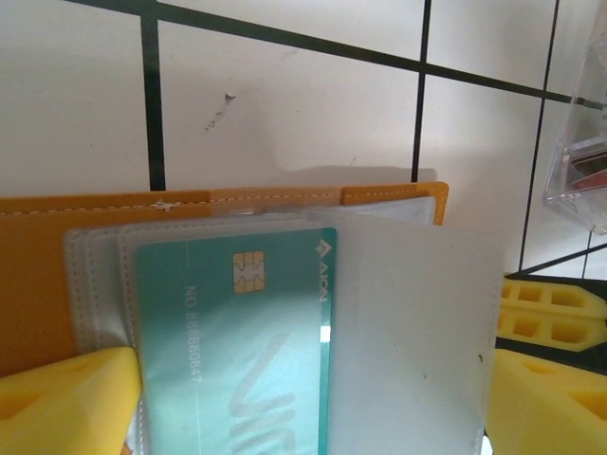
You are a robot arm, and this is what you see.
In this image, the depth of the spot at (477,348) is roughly eight centimetres.
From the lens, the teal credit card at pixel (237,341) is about ten centimetres away.
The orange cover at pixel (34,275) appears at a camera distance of eight centimetres.
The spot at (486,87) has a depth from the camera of seventeen centimetres.
